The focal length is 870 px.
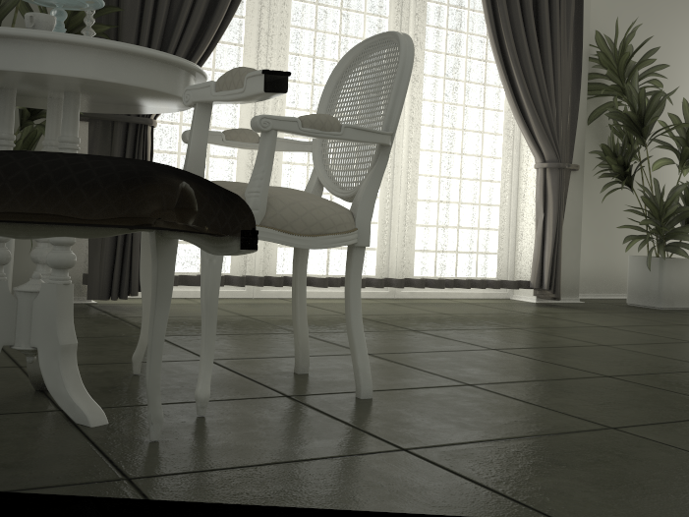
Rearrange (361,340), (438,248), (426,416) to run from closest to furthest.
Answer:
(426,416), (361,340), (438,248)

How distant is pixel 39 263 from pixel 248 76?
36.0 inches

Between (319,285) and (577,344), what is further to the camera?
(319,285)

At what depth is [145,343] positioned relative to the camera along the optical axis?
2.58 metres

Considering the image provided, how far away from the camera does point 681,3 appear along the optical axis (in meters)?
6.99

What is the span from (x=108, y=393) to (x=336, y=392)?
61cm

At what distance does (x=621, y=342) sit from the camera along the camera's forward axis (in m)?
3.94

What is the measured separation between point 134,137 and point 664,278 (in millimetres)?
3691

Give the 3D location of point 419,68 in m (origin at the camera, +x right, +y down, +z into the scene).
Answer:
(0.47, -1.20, 5.38)

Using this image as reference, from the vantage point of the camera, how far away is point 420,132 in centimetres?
544

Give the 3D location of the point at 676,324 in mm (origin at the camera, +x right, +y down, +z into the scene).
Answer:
(1880, 376, 4892)

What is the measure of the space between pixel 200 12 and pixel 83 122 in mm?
828

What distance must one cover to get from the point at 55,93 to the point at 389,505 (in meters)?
1.24

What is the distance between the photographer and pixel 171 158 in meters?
4.62

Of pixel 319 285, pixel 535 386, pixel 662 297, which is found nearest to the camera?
pixel 535 386

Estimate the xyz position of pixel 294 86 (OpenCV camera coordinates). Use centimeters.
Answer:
(-29, -98, 492)

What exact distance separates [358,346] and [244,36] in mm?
2911

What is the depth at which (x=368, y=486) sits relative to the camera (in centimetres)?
161

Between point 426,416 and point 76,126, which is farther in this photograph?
point 426,416

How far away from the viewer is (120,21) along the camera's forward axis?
14.0 ft

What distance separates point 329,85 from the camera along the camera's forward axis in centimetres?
276

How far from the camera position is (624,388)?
9.00ft

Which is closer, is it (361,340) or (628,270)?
(361,340)
